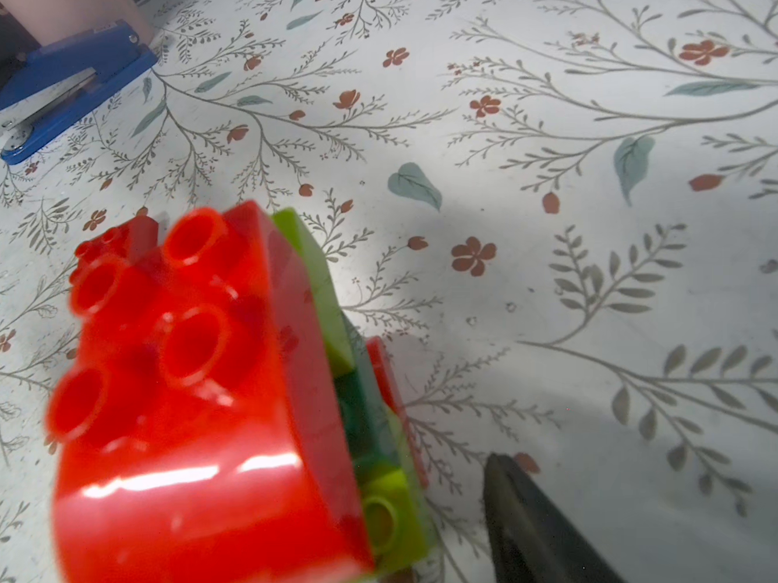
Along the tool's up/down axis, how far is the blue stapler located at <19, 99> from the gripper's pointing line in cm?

Up by 5.2cm

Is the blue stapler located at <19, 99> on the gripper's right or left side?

Left

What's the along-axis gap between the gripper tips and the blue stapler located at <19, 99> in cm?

26.8cm

